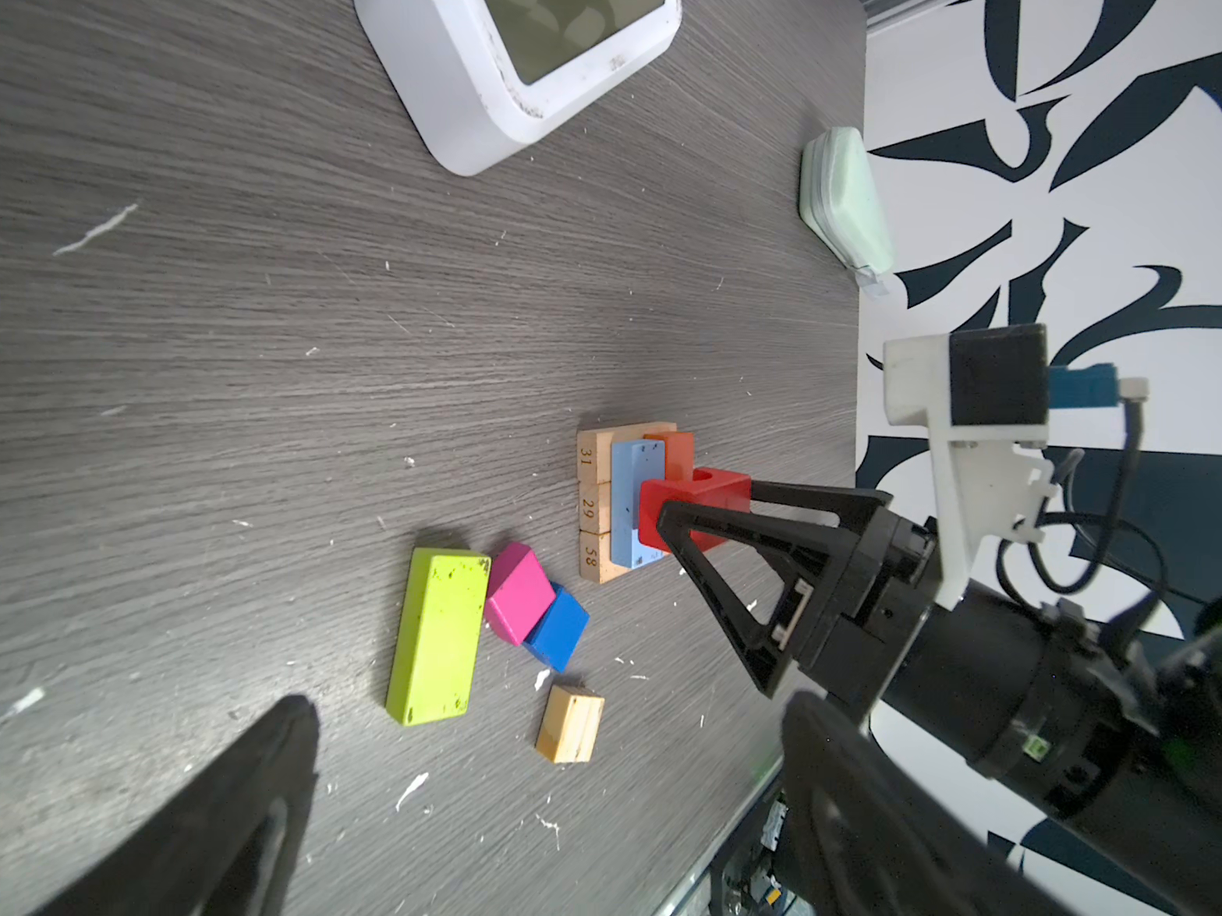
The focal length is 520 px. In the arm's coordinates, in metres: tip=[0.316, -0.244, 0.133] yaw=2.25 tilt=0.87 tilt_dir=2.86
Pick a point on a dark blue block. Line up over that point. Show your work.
Dark blue block: at (553, 638)
Going straight down, the gripper lands at: (292, 585)
Gap right in the picture ≈ 0.116 m
Gap up in the picture ≈ -0.045 m
Picture right, in the arm's axes = (cos(yaw), sin(yaw)) = (cos(2.25), sin(2.25)) = (-0.628, 0.778)
Picture up, in the arm's axes = (-sin(yaw), cos(yaw)) = (-0.778, -0.628)
Move = gap right · picture right + gap up · picture up = 0.116 · (-0.628, 0.778) + (-0.045) · (-0.778, -0.628) = (-0.038, 0.119) m
Target = tip + move = (0.316, -0.244) + (-0.038, 0.119) = (0.278, -0.125) m
Length of the move = √((-0.038)² + 0.119²) = 0.125 m
Already lined up (within 0.02 m)? 0.125 ≥ 0.02, so no
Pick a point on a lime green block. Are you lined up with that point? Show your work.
Lime green block: at (428, 677)
Going straight down, the gripper lands at: (292, 585)
Gap right in the picture ≈ 0.046 m
Gap up in the picture ≈ -0.040 m
Picture right, in the arm's axes = (cos(yaw), sin(yaw)) = (cos(2.25), sin(2.25)) = (-0.628, 0.778)
Picture up, in the arm's axes = (-sin(yaw), cos(yaw)) = (-0.778, -0.628)
Move = gap right · picture right + gap up · picture up = 0.046 · (-0.628, 0.778) + (-0.040) · (-0.778, -0.628) = (0.002, 0.061) m
Target = tip + move = (0.316, -0.244) + (0.002, 0.061) = (0.318, -0.183) m
Length of the move = √(0.002² + 0.061²) = 0.061 m
Lined up (within 0.02 m)? 0.061 ≥ 0.02, so no
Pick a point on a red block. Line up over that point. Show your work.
Red block: at (714, 489)
Going straight down, the gripper lands at: (292, 585)
Gap right in the picture ≈ 0.165 m
Gap up in the picture ≈ 0.023 m
Picture right, in the arm's axes = (cos(yaw), sin(yaw)) = (cos(2.25), sin(2.25)) = (-0.628, 0.778)
Picture up, in the arm's axes = (-sin(yaw), cos(yaw)) = (-0.778, -0.628)
Move = gap right · picture right + gap up · picture up = 0.165 · (-0.628, 0.778) + 0.023 · (-0.778, -0.628) = (-0.122, 0.114) m
Target = tip + move = (0.316, -0.244) + (-0.122, 0.114) = (0.194, -0.130) m
Length of the move = √((-0.122)² + 0.114²) = 0.167 m
Already lined up (within 0.02 m)? 0.167 ≥ 0.02, so no
